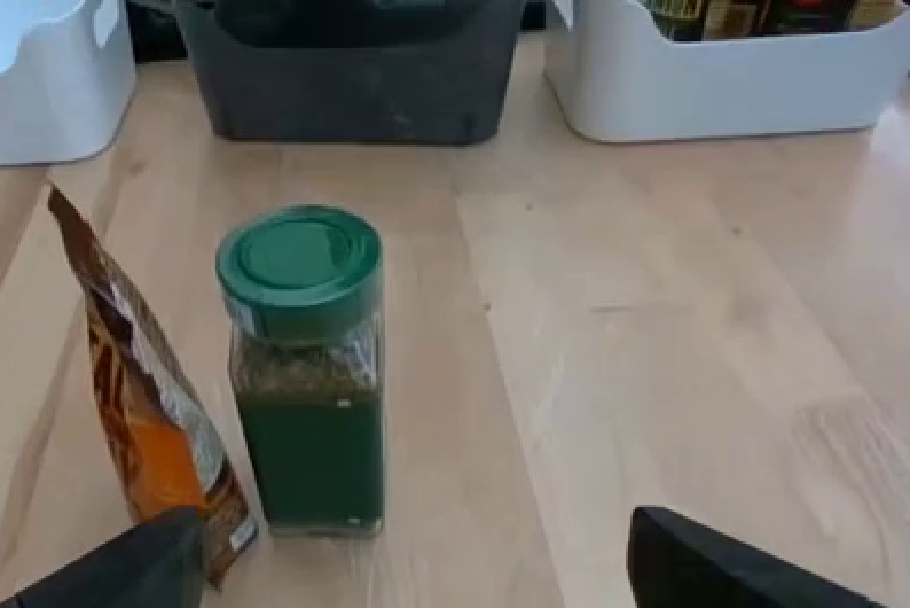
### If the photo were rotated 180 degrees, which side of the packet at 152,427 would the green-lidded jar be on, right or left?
left

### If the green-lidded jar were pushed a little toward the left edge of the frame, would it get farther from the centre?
yes

